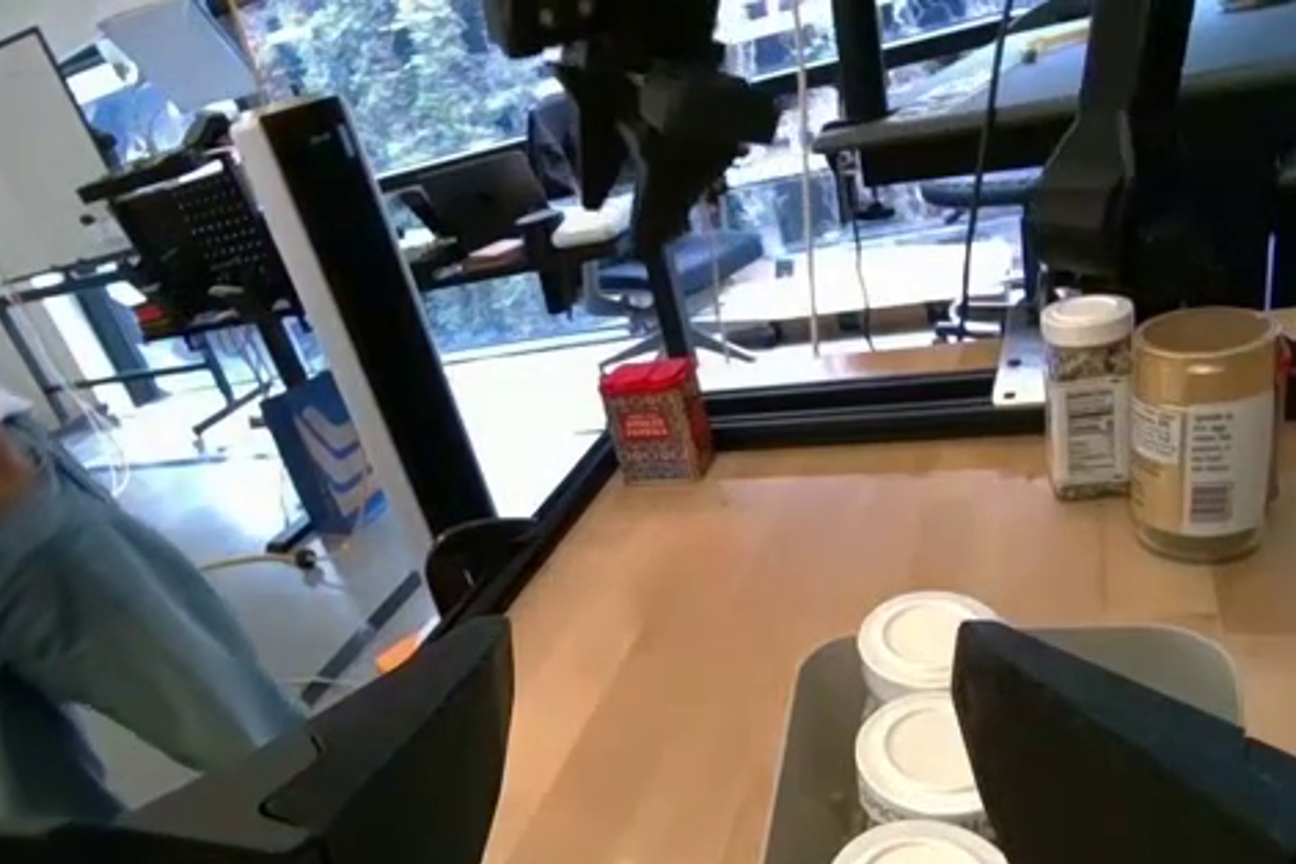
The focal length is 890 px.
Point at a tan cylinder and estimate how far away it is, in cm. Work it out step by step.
Location: (1203, 348)
Opposite edges: (1203, 309), (1203, 559)
Apparent span = 559 - 309 = 250 px
Real span ≈ 12.0 cm
Distance from the camera = focal length · real span / apparent span = 890 · 12.0 / 250 = 42.7 cm
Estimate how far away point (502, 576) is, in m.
0.574
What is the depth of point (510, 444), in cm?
286.4
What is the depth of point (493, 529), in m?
0.594
